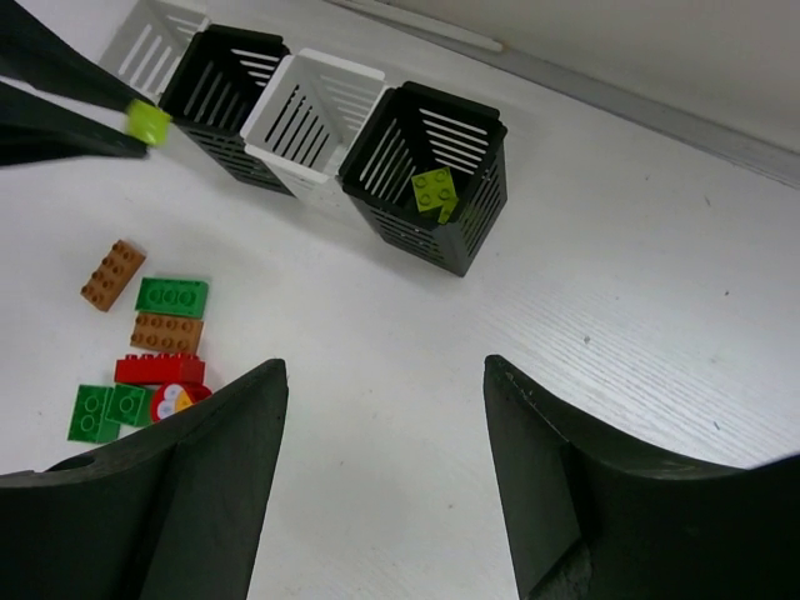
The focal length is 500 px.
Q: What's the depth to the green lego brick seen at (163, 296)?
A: 43.4 cm.
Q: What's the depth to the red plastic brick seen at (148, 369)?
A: 39.9 cm.
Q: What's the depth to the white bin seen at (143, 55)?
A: 42.0 cm.
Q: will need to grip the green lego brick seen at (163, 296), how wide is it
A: 3.0 cm.
